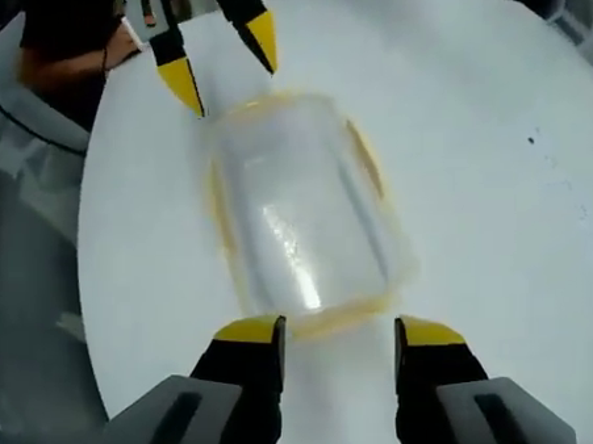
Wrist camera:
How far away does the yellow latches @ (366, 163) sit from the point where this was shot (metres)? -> around 0.263 metres
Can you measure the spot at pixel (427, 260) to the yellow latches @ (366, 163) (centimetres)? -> around 11.1 centimetres
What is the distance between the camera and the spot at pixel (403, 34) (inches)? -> around 13.9 inches
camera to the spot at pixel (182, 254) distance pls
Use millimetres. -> around 244 millimetres
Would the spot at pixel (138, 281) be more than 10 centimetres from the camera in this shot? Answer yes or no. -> yes
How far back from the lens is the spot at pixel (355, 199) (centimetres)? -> around 25.0 centimetres
